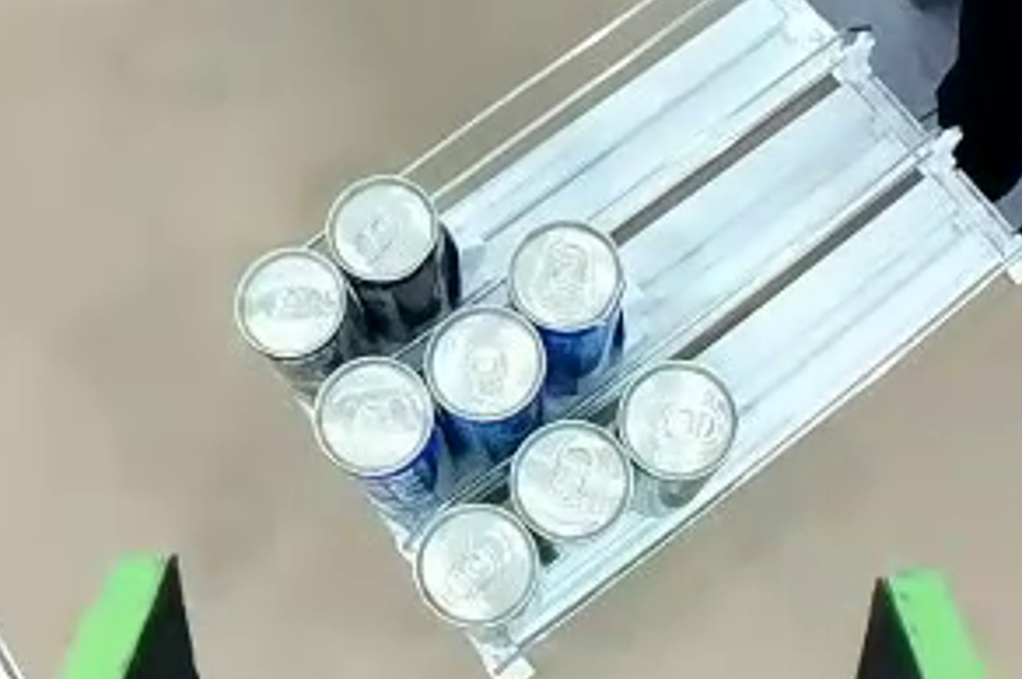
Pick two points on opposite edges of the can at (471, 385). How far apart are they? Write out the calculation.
Real size ≈ 4.6 cm
Opposite edges: (432, 385), (540, 385)
Apparent size = 540 - 432 = 108 px
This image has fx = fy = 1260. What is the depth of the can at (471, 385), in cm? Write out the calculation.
Distance from the camera = focal length · real size / apparent size = 1260 · 4.6 / 108 = 53.7 cm
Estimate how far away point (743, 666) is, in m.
0.62
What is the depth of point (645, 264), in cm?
68.8
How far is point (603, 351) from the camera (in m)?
0.60
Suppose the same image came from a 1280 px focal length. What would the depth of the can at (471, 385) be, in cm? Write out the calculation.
Distance from the camera = focal length · real size / apparent size = 1280 · 4.6 / 108 = 54.5 cm
